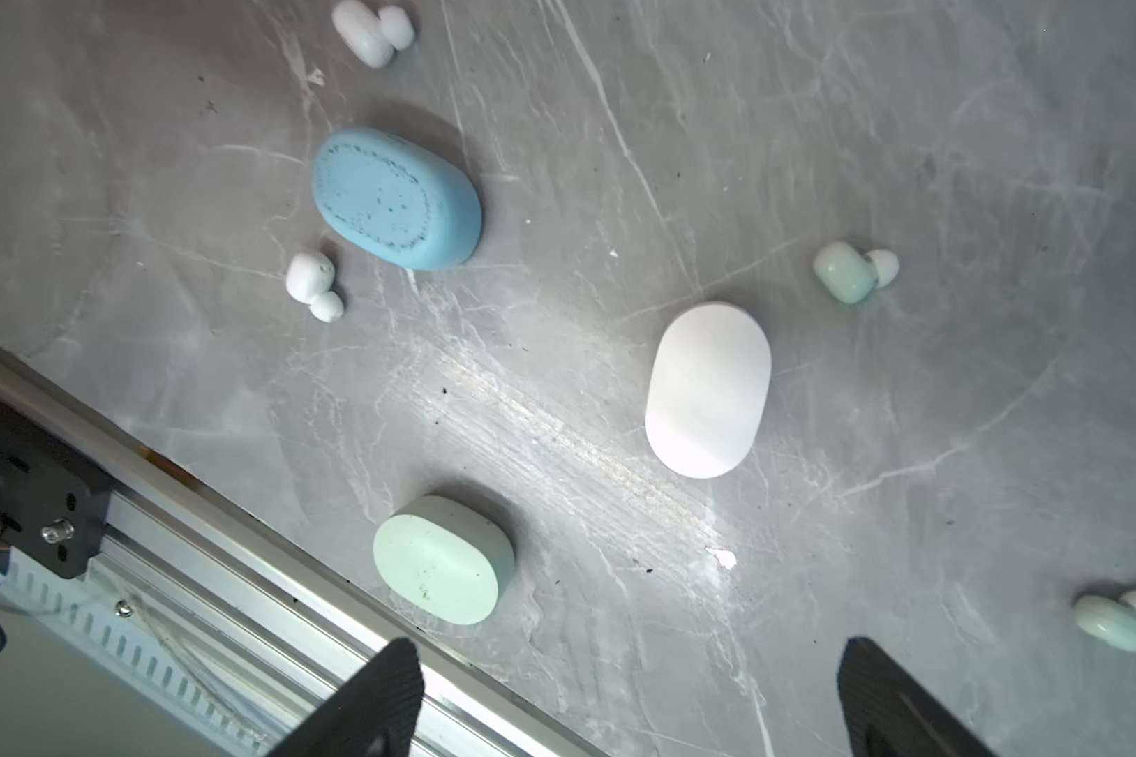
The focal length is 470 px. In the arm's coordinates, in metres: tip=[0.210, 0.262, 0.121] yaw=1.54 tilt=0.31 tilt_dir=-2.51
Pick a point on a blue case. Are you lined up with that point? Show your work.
Blue case: pixel (395, 199)
Where the gripper would land: (673, 462)
Error right in the picture ~ -0.096 m
Error up in the picture ~ 0.095 m
Picture right, in the arm's axes = (cos(yaw), sin(yaw)) = (cos(1.54), sin(1.54)) = (0.031, 1.000)
Picture up, in the arm's axes = (-sin(yaw), cos(yaw)) = (-1.000, 0.031)
Move = error right * picture right + error up * picture up = -0.096 * (0.031, 1.000) + 0.095 * (-1.000, 0.031) = (-0.098, -0.093) m
New position = tip + move = (0.210, 0.262) + (-0.098, -0.093) = (0.112, 0.169) m
Distance to move = sqrt((-0.098)**2 + (-0.093)**2) = 0.135 m
Lined up (within 0.02 m)? 0.135 >= 0.02, so no
